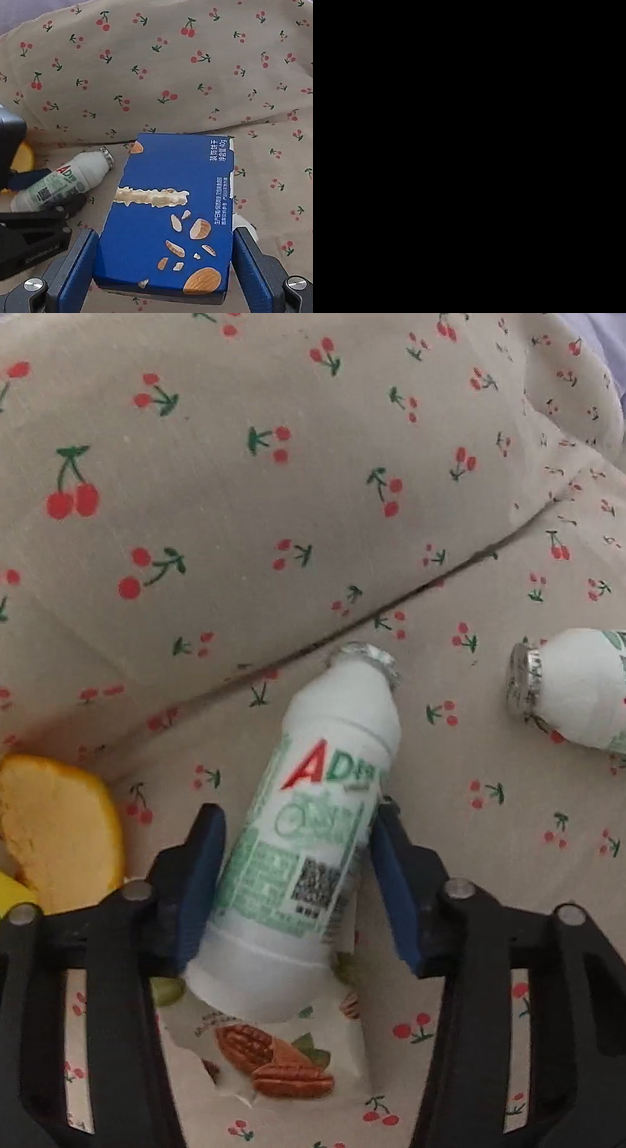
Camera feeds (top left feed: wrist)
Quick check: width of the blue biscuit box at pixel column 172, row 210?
5.6 cm.
